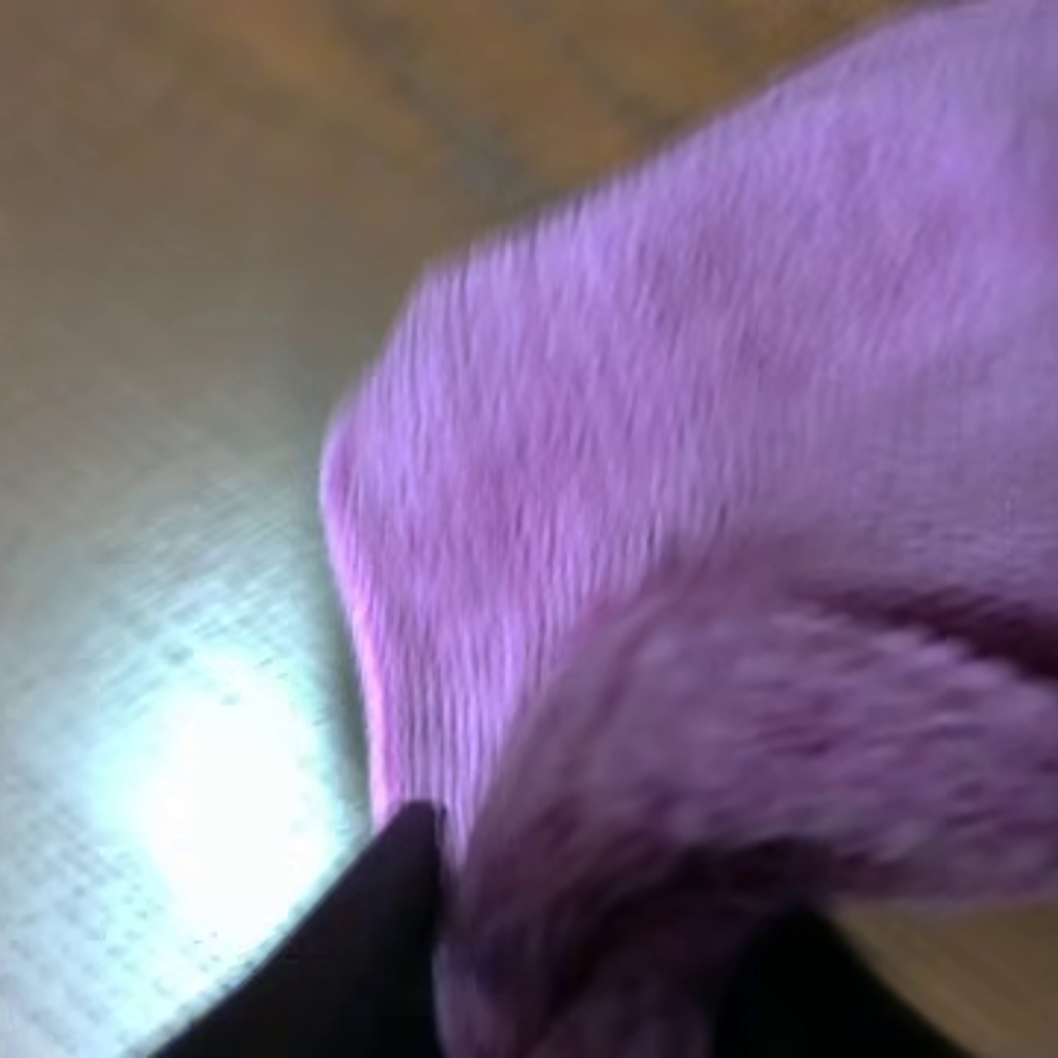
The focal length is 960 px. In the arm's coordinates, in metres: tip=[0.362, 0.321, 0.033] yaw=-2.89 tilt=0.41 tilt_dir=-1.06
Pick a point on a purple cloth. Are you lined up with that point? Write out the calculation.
Purple cloth: pixel (918, 471)
Going straight down, the gripper lands at: (559, 875)
Gap right in the image ~ 0.041 m
Gap up in the image ~ 0.041 m
Image right, in the arm's axes = (cos(yaw), sin(yaw)) = (cos(-2.89), sin(-2.89)) = (-0.969, -0.249)
Image up, in the arm's axes = (-sin(yaw), cos(yaw)) = (0.249, -0.969)
Move = gap right * image right + gap up * image up = 0.041 * (-0.969, -0.249) + 0.041 * (0.249, -0.969) = (-0.030, -0.050) m
Target = tip + move = (0.362, 0.321) + (-0.030, -0.050) = (0.332, 0.271) m
Length of the move = sqrt((-0.030)**2 + (-0.050)**2) = 0.058 m
Lined up (within 0.02 m)? 0.058 >= 0.02, so no
